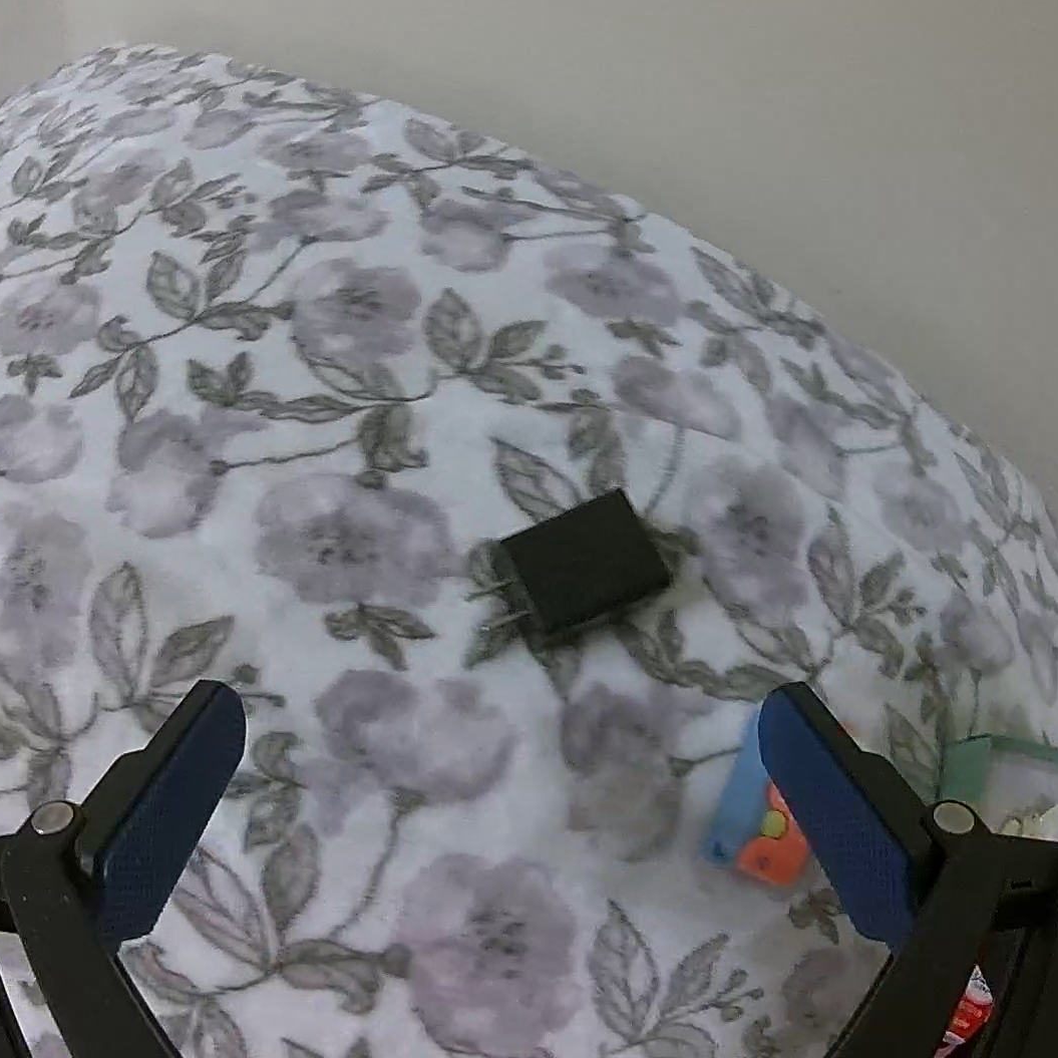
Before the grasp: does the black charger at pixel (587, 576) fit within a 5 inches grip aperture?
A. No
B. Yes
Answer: B
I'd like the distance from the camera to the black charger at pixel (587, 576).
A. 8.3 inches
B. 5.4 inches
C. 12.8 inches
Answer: A
